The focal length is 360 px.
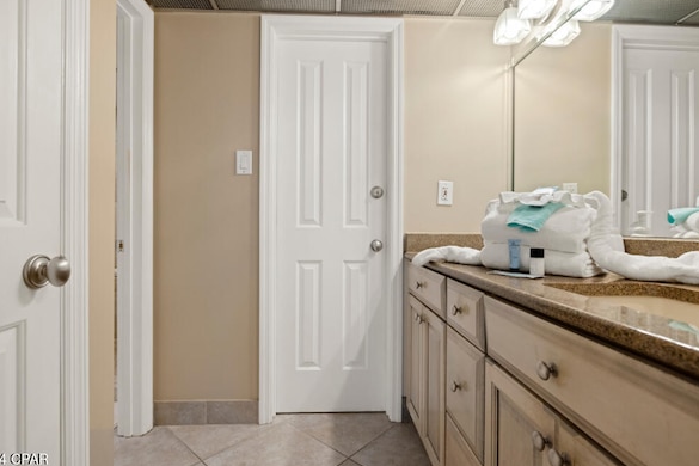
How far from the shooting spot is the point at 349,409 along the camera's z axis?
197 cm

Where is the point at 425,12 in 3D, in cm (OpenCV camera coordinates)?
(40, -116, 190)

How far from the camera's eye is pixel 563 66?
1.59 metres

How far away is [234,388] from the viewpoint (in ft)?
6.21

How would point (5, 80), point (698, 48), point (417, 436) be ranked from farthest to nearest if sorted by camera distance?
point (417, 436), point (698, 48), point (5, 80)

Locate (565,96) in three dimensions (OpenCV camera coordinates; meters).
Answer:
(0.93, -0.59, 1.58)

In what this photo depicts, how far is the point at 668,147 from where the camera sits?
1135 millimetres

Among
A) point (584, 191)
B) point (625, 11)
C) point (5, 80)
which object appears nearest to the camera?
point (5, 80)

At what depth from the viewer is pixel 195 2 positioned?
178cm

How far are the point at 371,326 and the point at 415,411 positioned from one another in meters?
0.47

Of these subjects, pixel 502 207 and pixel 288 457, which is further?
pixel 288 457

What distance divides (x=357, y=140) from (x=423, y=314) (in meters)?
0.98

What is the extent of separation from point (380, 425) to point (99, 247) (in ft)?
4.99

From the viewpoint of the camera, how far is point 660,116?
1156 mm

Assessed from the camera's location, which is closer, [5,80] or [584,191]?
[5,80]

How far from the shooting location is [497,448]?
2.90 ft

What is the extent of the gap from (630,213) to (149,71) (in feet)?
7.06

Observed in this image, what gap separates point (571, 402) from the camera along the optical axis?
1.98ft

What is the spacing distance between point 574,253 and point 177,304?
1774 millimetres

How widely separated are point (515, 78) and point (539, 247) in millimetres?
1180

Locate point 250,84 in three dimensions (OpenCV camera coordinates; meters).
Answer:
(-0.52, -0.78, 1.87)

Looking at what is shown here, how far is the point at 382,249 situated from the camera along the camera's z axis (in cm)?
197

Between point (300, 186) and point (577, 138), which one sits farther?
point (300, 186)
